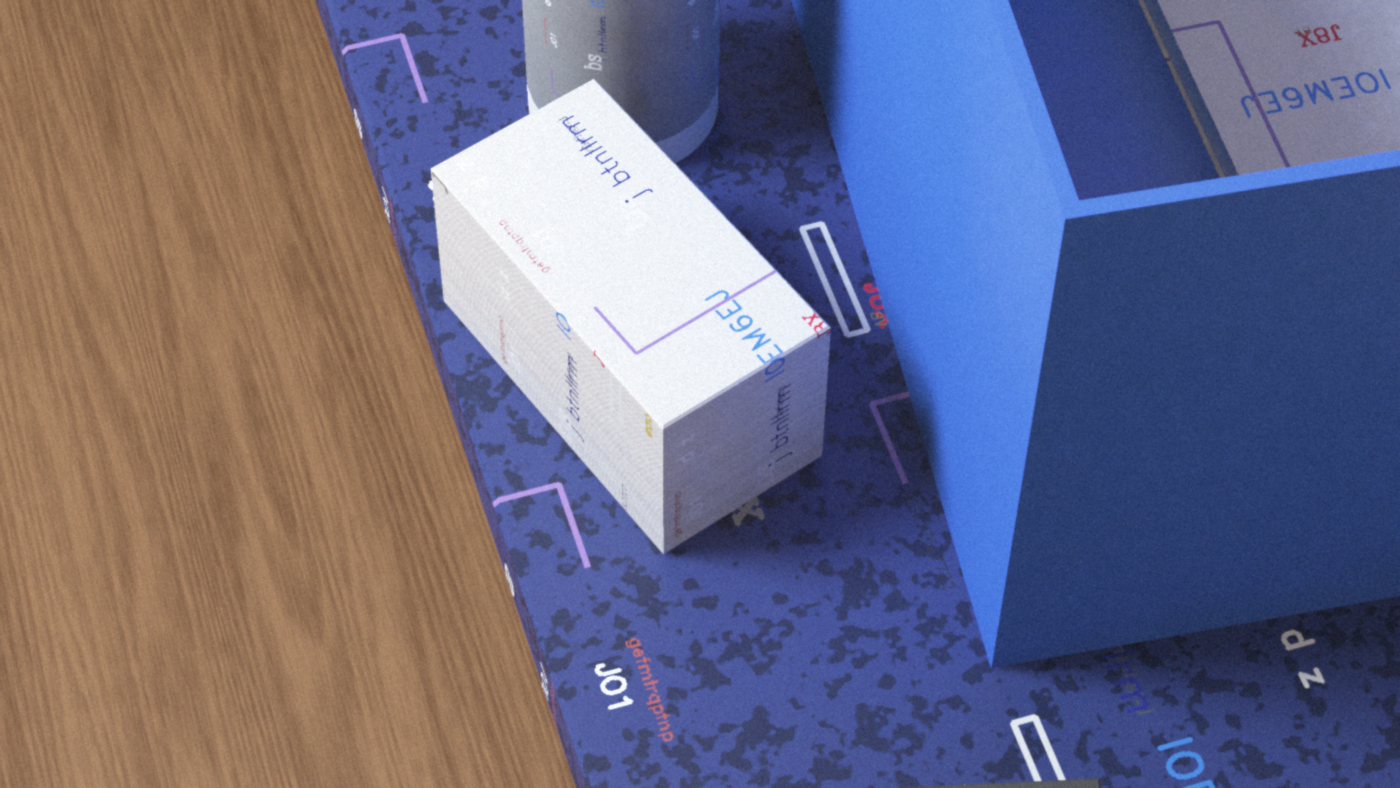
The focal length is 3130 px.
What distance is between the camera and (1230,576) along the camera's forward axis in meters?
0.938

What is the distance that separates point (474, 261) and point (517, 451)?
2.47 inches

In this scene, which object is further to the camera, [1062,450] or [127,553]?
[127,553]

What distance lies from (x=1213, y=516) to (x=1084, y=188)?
0.609ft

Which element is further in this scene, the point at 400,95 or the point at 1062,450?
the point at 400,95

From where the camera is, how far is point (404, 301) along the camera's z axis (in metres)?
2.196

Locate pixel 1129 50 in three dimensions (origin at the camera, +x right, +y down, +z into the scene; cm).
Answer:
(15.0, -12.0, 109.5)

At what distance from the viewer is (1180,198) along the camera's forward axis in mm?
778

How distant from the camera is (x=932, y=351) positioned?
3.163 feet

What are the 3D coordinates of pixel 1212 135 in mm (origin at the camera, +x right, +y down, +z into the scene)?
(174, -88, 1064)

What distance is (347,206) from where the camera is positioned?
224.5 centimetres

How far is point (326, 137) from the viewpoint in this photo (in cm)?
228.2

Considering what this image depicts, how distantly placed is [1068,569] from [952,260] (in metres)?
0.097

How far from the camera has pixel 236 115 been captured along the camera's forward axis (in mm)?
2293

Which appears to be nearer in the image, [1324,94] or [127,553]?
[1324,94]

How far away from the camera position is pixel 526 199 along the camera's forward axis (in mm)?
969

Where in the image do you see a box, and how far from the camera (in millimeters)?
(631, 313), 943 millimeters

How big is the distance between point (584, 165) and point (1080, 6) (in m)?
0.225
